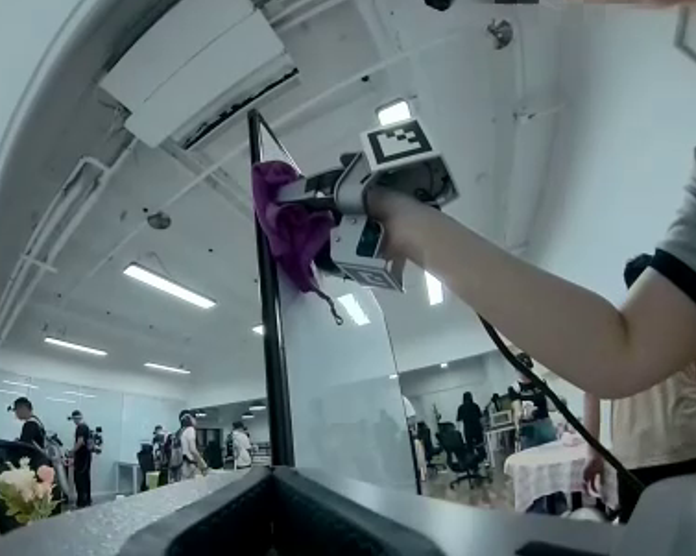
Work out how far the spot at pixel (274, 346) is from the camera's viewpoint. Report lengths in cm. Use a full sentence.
The spot at pixel (274, 346) appears at a camera distance of 24.8 centimeters.
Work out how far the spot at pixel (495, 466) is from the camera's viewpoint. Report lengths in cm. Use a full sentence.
The spot at pixel (495, 466) appears at a camera distance of 425.0 centimeters.
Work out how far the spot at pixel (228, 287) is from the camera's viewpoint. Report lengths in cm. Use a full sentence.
The spot at pixel (228, 287) appears at a camera distance of 410.9 centimeters.
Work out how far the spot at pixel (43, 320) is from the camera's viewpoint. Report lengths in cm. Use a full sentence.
The spot at pixel (43, 320) appears at a camera distance of 298.7 centimeters.
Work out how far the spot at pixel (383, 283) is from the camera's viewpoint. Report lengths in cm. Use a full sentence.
The spot at pixel (383, 283) appears at a camera distance of 28.8 centimeters.
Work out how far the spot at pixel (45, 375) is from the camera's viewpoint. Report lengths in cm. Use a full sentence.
The spot at pixel (45, 375) appears at a camera distance of 272.9 centimeters.
